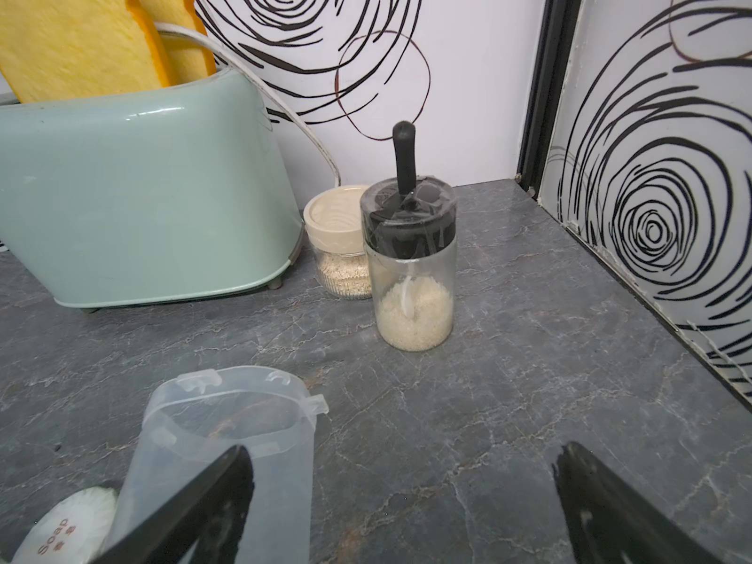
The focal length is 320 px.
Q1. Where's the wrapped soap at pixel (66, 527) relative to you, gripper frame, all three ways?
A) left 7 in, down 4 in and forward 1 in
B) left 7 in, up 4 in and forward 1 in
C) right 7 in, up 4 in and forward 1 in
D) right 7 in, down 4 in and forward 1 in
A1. A) left 7 in, down 4 in and forward 1 in

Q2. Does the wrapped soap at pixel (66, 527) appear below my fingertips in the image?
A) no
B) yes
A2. B) yes

